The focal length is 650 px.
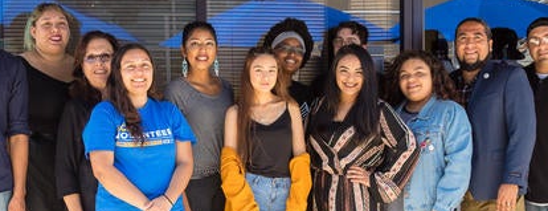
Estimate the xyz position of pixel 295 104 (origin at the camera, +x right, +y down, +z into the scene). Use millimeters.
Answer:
(110, -7, 3283)

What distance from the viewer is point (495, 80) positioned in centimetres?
343

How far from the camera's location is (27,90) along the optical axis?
317cm

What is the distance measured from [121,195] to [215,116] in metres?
0.77

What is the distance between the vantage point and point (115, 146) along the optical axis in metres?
2.80

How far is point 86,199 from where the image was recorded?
9.94 ft

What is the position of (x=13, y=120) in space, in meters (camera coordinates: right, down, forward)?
(-1.21, 0.07, 3.09)

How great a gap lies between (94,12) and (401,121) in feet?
7.16

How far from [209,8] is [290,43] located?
74 cm

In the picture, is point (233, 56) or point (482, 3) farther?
point (482, 3)

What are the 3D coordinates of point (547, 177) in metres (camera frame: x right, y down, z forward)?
(1.48, 0.39, 3.51)

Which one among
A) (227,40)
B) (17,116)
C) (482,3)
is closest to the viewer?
(17,116)

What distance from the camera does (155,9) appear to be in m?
4.29

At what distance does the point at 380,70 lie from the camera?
4308 mm

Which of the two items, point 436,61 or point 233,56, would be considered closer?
point 436,61

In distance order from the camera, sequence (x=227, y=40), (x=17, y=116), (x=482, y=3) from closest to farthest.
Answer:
(x=17, y=116), (x=227, y=40), (x=482, y=3)

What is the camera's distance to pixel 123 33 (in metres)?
4.28

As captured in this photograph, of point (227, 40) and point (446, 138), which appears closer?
point (446, 138)

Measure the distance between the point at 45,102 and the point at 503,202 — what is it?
239 cm

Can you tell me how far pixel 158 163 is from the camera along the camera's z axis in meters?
2.84

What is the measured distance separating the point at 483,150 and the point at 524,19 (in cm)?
352

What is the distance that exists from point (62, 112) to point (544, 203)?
2572mm

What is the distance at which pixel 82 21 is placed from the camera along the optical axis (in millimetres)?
4254
